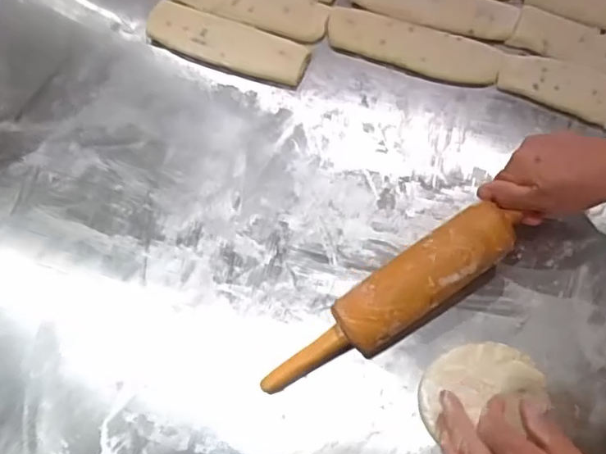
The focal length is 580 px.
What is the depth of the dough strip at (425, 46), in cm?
64.2
